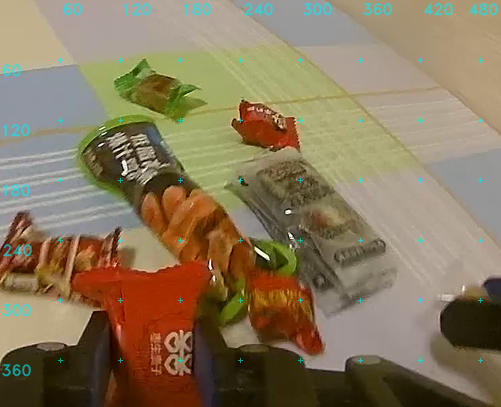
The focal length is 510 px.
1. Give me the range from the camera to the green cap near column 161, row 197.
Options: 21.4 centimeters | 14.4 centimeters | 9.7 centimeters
21.4 centimeters
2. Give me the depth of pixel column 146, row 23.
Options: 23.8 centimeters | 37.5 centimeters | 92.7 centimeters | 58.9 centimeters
37.5 centimeters
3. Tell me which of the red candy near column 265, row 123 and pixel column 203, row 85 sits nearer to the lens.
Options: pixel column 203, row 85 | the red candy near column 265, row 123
the red candy near column 265, row 123
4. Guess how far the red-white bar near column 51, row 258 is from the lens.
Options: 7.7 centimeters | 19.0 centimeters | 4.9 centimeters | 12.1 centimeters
19.0 centimeters
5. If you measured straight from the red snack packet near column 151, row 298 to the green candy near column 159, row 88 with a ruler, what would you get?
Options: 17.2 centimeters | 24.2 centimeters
17.2 centimeters
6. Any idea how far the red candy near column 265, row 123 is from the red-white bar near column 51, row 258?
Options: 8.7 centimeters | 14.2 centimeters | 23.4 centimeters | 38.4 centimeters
14.2 centimeters
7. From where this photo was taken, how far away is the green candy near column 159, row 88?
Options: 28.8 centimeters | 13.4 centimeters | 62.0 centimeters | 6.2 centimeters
28.8 centimeters
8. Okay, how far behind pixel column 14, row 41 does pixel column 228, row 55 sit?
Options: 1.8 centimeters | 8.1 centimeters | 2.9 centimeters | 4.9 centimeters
4.9 centimeters
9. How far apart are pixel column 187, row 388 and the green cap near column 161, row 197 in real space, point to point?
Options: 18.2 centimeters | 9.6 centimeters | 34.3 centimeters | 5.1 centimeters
9.6 centimeters
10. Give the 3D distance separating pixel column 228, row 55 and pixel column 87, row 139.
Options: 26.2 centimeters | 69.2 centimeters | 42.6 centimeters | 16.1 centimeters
16.1 centimeters
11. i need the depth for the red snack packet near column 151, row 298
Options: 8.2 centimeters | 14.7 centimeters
14.7 centimeters
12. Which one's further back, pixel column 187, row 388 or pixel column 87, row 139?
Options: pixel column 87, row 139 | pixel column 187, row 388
pixel column 87, row 139
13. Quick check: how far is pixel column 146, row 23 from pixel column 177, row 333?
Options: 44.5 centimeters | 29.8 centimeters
29.8 centimeters
